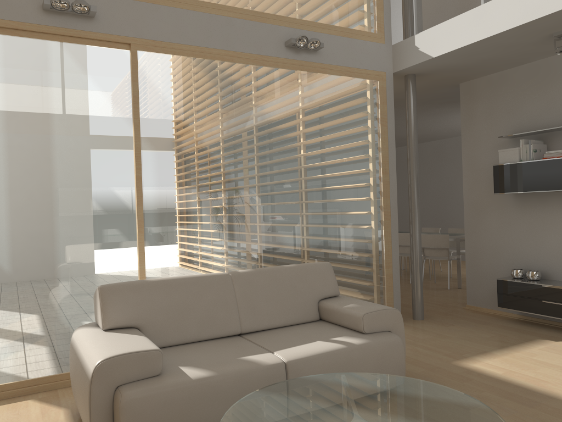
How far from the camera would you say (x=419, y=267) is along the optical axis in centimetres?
534

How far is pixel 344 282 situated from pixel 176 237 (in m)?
1.81

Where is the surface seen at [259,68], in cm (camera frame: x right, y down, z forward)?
(-20, -131, 448)

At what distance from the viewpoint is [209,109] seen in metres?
4.24

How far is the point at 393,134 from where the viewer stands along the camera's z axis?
5.26m

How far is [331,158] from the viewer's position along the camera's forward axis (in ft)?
15.9

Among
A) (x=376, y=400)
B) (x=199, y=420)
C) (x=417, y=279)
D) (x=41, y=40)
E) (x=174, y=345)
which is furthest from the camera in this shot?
(x=417, y=279)

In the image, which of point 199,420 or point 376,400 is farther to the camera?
point 199,420

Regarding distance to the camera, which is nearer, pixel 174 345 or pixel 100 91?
pixel 174 345

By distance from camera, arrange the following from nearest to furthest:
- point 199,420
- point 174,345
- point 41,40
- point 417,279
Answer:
point 199,420 → point 174,345 → point 41,40 → point 417,279

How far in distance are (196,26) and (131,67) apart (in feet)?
2.29

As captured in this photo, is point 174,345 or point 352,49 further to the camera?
point 352,49

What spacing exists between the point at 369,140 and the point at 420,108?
8.55 feet

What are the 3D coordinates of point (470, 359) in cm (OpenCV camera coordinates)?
(154, 121, 396)

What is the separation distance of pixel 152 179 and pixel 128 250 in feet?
2.00

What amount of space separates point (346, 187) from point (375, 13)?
189 cm

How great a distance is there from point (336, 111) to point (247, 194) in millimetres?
1301

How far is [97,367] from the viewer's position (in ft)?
7.92

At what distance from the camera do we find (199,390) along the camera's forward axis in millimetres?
2518

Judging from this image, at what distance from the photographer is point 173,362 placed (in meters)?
2.77

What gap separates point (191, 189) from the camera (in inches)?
163

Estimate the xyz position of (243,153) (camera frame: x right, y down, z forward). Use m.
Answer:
(-0.34, -0.52, 4.39)

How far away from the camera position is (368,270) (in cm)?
507
